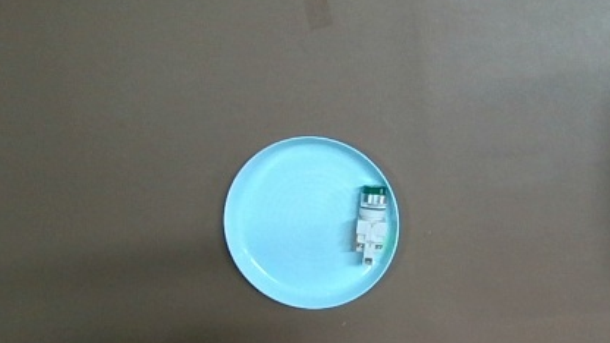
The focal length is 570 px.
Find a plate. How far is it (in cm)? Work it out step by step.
Location: (291, 208)
Edges: (225, 222), (399, 222)
Size in the image = 399 - 225 = 174 px
Real size ≈ 18.6 cm
Depth = focal length × real size / size in the image = 570 × 18.6 / 174 = 60.9 cm
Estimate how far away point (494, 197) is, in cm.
60.8
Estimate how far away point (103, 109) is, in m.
0.589
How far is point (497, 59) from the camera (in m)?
0.576
